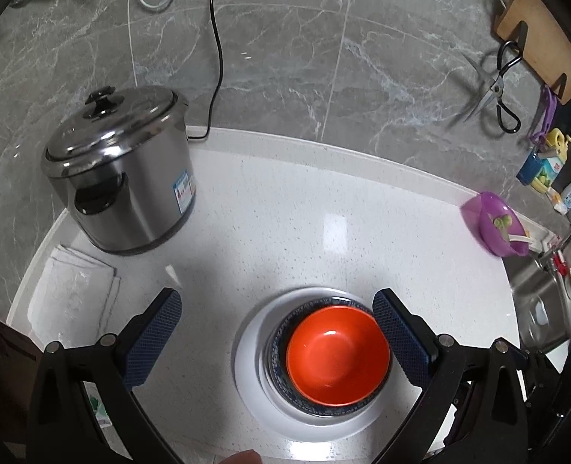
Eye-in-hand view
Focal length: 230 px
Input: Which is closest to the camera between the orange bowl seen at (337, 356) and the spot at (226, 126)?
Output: the orange bowl seen at (337, 356)
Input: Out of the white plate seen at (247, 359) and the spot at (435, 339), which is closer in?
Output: the spot at (435, 339)
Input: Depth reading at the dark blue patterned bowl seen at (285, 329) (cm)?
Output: 23.0 cm
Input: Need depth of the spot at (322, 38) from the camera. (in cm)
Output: 28.6 cm
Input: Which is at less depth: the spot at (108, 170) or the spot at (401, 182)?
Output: the spot at (108, 170)
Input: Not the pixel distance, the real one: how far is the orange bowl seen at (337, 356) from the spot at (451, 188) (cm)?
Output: 49.1 cm
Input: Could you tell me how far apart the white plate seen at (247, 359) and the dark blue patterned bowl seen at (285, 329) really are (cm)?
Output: 8.5 cm
